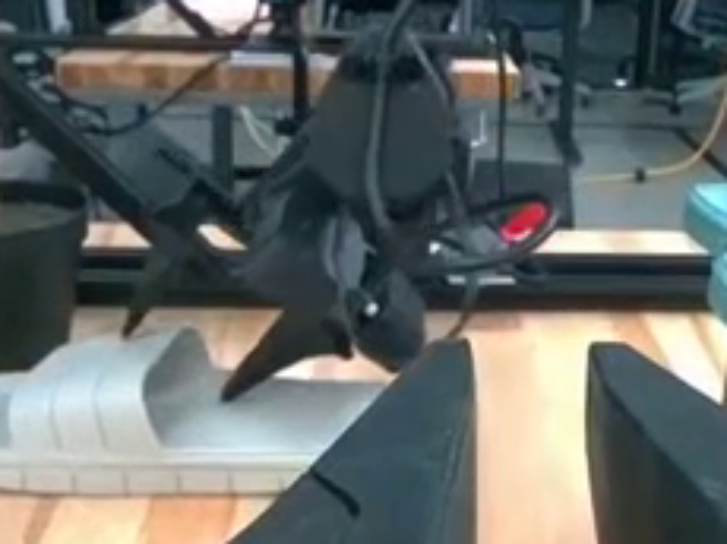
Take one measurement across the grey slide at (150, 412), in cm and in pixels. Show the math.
Physical size ≈ 8.4 cm
Opposite edges: (150, 333), (150, 494)
Size in the image = 494 - 333 = 161 px
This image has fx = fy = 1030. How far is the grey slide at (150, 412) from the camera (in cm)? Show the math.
Depth = focal length × physical size / size in the image = 1030 × 8.4 / 161 = 53.7 cm
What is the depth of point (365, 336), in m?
0.49
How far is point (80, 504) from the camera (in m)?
0.51
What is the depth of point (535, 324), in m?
0.74
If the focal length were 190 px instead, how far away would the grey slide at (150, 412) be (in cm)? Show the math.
Depth = focal length × physical size / size in the image = 190 × 8.4 / 161 = 9.9 cm
